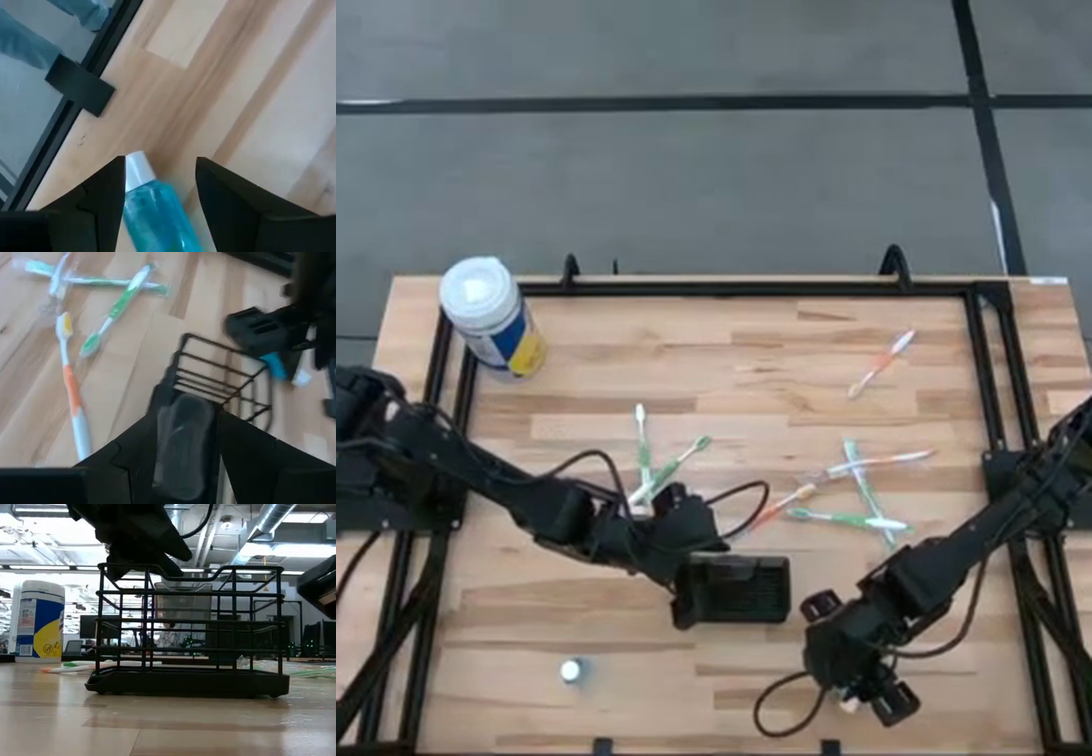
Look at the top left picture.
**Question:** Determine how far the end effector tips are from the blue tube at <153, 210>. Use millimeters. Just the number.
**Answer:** 31

